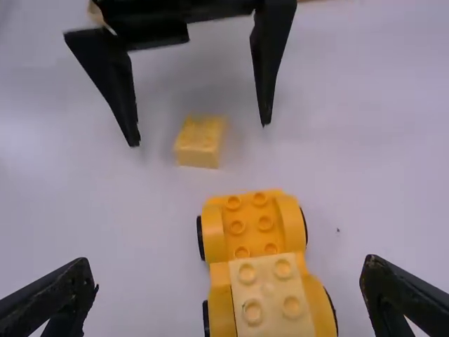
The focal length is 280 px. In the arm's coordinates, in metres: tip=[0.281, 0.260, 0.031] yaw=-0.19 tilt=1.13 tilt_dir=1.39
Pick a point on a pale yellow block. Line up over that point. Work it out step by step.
Pale yellow block: at (273, 305)
Going straight down, the gripper lands at: (229, 295)
Error right in the picture ~ 0.018 m
Error up in the picture ~ -0.005 m
Picture right, in the arm's axes = (cos(yaw), sin(yaw)) = (cos(-0.19), sin(-0.19)) = (0.982, -0.189)
Picture up, in the arm's axes = (-sin(yaw), cos(yaw)) = (0.189, 0.982)
Move = error right * picture right + error up * picture up = 0.018 * (0.982, -0.189) + (-0.005) * (0.189, 0.982) = (0.017, -0.008) m
Target = tip + move = (0.281, 0.260) + (0.017, -0.008) = (0.298, 0.252) m
Length of the move = sqrt(0.017**2 + (-0.008)**2) = 0.019 m
Lined up already (within 0.02 m)? 0.019 < 0.02, so yes
